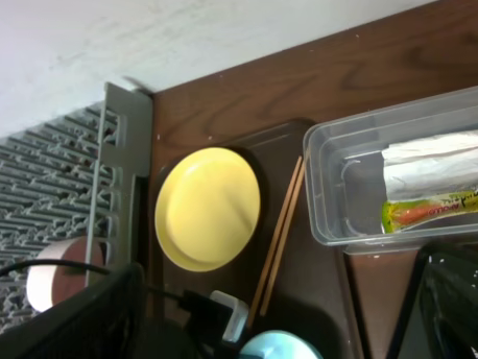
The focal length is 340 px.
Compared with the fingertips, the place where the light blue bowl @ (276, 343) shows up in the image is lower.
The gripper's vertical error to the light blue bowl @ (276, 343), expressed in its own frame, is 28 centimeters down.
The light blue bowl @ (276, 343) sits 35 centimeters from the gripper's fingertips.
